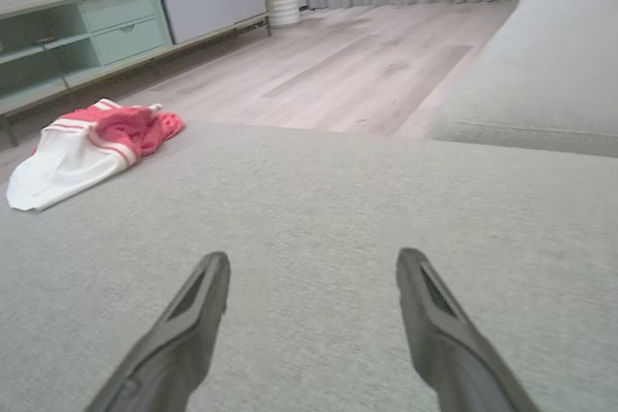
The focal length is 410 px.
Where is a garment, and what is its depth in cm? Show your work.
Pixel: (78, 146)
Opposite edges: (8, 185), (161, 109)
Apparent span = √((161 - 8)² + (185 - 109)²) = 171 px
Physical span ≈ 18.7 cm
Distance from the camera = focal length · physical span / apparent span = 410 · 18.7 / 171 = 44.8 cm
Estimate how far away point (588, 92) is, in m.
0.52
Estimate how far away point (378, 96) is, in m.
1.69
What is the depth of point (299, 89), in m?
1.90
